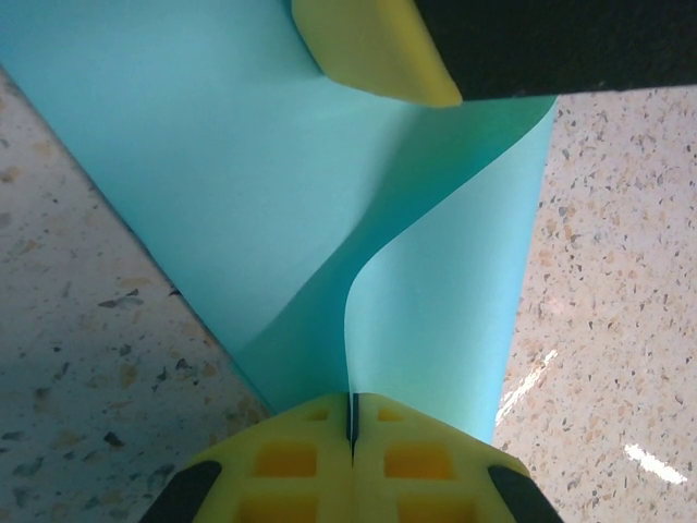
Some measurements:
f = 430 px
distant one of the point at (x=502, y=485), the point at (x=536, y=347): point at (x=536, y=347)
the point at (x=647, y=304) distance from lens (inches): 6
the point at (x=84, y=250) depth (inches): 3
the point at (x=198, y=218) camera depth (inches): 3
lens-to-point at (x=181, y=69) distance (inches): 3
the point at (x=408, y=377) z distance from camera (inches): 4
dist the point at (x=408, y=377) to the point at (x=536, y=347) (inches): 2
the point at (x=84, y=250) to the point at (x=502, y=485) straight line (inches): 3
